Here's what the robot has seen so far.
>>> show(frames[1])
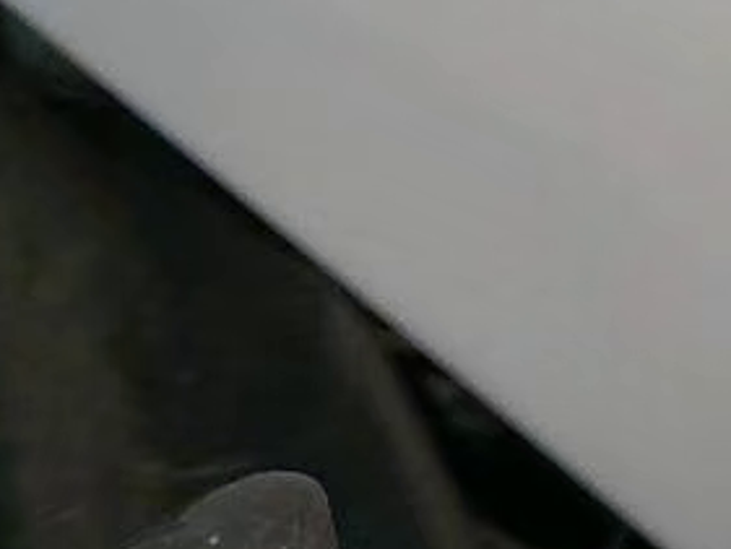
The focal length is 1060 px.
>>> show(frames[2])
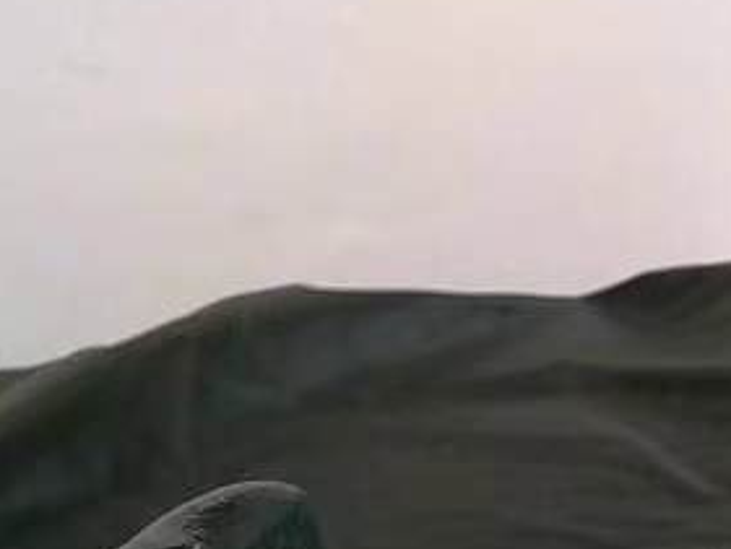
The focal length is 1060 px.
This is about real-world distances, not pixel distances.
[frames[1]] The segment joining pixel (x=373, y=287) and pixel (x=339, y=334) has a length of 0.7 inches.
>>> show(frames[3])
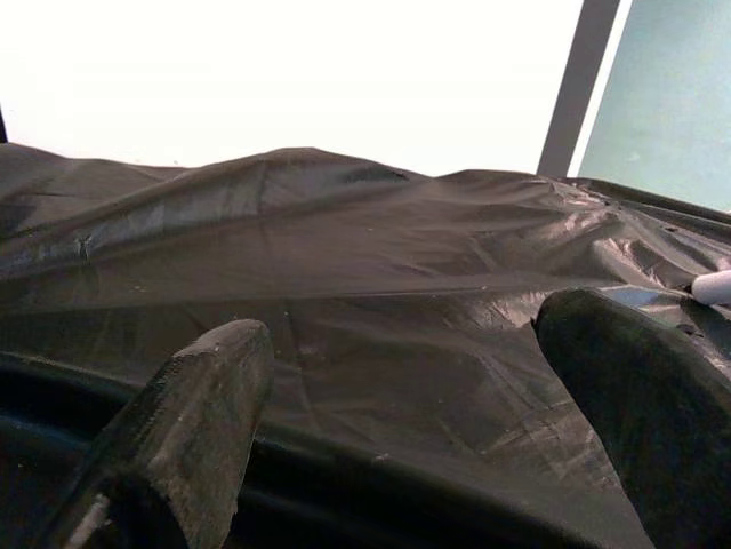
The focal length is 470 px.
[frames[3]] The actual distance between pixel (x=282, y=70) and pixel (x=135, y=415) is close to 20.5 inches.
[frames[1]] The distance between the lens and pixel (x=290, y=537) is 3.6 inches.
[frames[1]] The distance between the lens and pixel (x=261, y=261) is 11.5 inches.
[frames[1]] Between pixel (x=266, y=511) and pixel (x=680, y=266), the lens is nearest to pixel (x=266, y=511).
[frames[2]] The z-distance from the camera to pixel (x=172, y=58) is 21.9 inches.
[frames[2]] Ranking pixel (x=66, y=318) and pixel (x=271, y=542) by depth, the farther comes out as pixel (x=66, y=318).
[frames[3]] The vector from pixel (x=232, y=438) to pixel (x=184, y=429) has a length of 0.6 inches.
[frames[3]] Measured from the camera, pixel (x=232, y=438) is 3.0 inches away.
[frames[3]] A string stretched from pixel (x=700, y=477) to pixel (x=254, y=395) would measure 2.8 inches.
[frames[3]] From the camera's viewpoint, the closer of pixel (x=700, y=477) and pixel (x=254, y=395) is pixel (x=700, y=477).
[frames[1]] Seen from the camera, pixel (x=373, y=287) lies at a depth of 10.1 inches.
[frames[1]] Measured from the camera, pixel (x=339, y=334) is 10.5 inches away.
